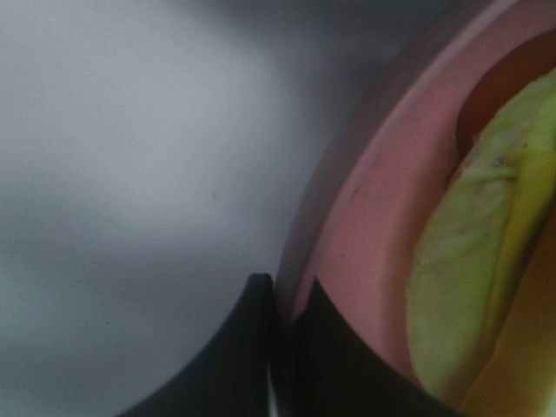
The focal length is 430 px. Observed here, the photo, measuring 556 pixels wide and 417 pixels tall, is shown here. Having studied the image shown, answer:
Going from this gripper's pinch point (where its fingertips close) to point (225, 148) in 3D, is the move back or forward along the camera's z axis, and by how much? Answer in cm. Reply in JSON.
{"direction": "forward", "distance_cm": 9.2}

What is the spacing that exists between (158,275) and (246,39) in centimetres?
12.1

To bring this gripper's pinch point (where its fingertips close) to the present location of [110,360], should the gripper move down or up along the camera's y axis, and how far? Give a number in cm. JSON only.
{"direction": "down", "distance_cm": 5.0}

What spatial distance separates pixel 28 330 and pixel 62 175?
0.07 meters

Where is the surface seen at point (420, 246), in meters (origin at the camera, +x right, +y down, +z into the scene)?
(0.041, 0.016, 0.126)

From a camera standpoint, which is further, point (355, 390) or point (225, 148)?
point (225, 148)

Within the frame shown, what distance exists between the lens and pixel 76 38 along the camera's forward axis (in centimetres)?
17.8

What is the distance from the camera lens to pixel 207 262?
222 mm

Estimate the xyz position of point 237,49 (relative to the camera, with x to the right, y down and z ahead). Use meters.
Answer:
(-0.019, -0.067, 0.206)

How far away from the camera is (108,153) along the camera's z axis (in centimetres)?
19.1

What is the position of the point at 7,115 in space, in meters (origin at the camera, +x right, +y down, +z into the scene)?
(-0.107, -0.030, 0.173)

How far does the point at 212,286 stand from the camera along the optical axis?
226 mm

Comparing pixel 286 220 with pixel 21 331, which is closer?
pixel 21 331

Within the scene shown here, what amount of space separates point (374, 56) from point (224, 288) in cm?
14.9

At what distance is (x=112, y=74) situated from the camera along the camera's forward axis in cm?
18.6

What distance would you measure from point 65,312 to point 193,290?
58 mm

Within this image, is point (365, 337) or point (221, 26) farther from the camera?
point (221, 26)

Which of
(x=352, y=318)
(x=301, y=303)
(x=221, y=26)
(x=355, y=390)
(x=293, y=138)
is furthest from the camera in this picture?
(x=293, y=138)

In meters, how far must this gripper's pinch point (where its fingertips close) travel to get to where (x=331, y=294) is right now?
0.02

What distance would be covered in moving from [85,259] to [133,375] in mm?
67

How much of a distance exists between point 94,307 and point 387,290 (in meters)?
0.14

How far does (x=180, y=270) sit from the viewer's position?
216 mm

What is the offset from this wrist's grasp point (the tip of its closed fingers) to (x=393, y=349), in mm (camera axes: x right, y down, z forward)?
(35, 17, 14)

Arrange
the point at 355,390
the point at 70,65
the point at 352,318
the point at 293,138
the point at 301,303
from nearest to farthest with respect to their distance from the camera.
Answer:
the point at 355,390 < the point at 301,303 < the point at 352,318 < the point at 70,65 < the point at 293,138

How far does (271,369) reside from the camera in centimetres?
10.0

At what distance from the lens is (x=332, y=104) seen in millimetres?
233

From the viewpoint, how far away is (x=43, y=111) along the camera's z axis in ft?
0.58
